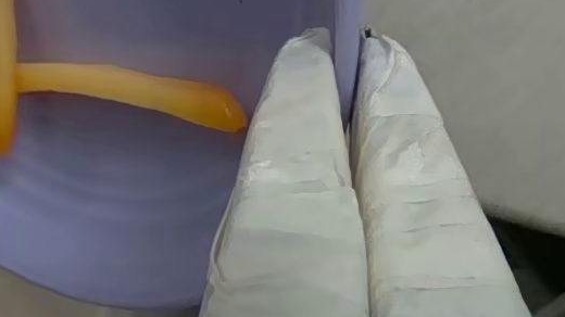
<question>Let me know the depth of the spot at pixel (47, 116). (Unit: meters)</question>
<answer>Looks like 0.204 m.</answer>
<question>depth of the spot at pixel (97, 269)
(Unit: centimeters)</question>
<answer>It's roughly 19.6 cm from the lens.</answer>
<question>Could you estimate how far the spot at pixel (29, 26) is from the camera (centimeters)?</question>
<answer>The camera is 19.7 cm from the spot at pixel (29, 26).</answer>
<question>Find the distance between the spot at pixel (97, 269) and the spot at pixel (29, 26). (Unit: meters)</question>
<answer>About 0.071 m.</answer>
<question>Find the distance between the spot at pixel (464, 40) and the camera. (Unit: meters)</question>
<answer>I'd estimate 0.234 m.</answer>
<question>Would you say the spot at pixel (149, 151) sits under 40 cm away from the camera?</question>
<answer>Yes</answer>
